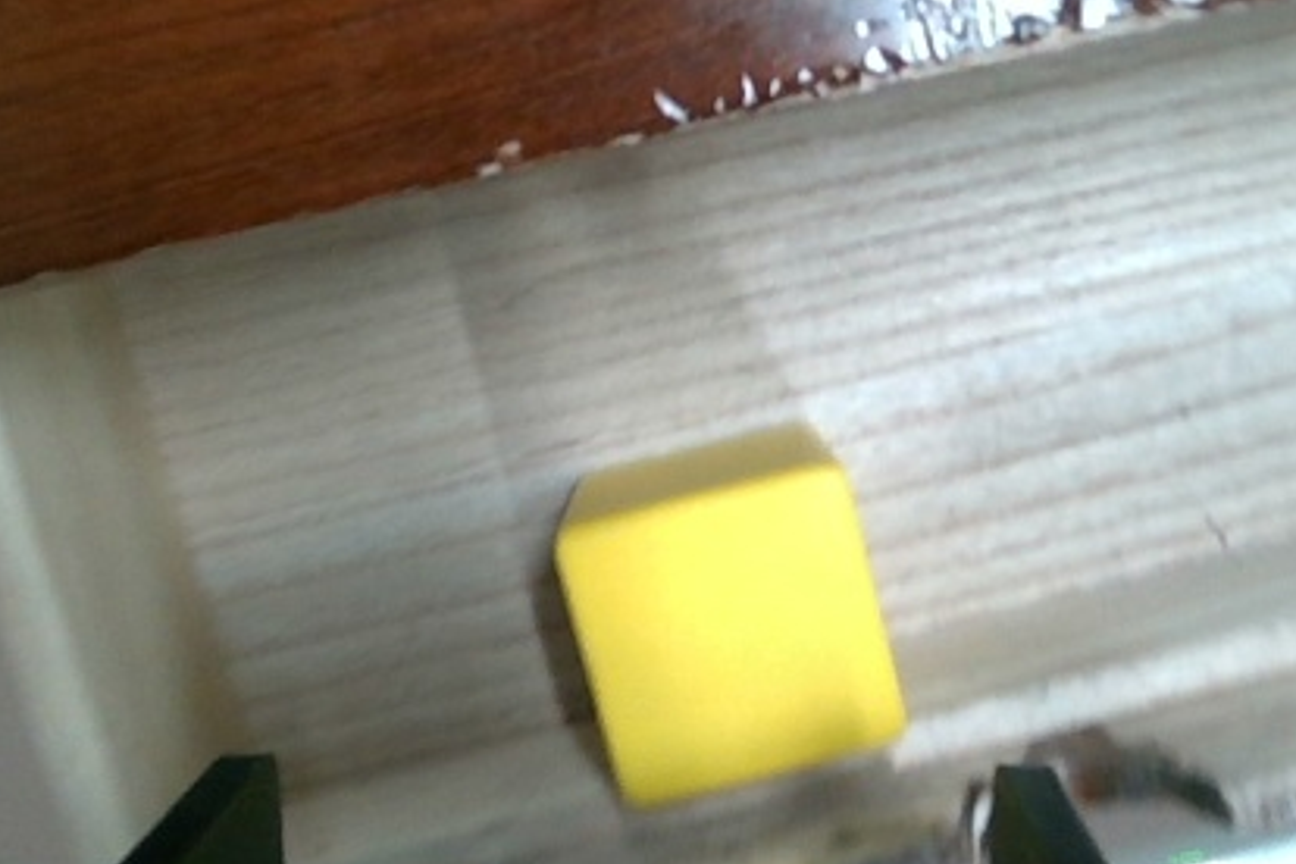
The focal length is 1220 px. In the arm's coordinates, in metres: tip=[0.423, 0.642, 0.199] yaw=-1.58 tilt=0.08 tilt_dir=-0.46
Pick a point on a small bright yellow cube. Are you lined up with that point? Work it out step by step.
Small bright yellow cube: pixel (715, 580)
Spot straight below the gripper: (652, 707)
Offset right in the picture ≈ 0.011 m
Offset up in the picture ≈ 0.021 m
Picture right, in the arm's axes = (cos(yaw), sin(yaw)) = (cos(-1.58), sin(-1.58)) = (-0.009, -1.000)
Picture up, in the arm's axes = (-sin(yaw), cos(yaw)) = (1.000, -0.009)
Move = offset right × picture right + offset up × picture up = 0.011 × (-0.009, -1.000) + 0.021 × (1.000, -0.009) = (0.021, -0.011) m
Target = tip + move = (0.423, 0.642) + (0.021, -0.011) = (0.444, 0.631) m
Length of the move = √(0.021² + (-0.011)²) = 0.024 m
Lined up (within 0.02 m)? 0.024 ≥ 0.02, so no
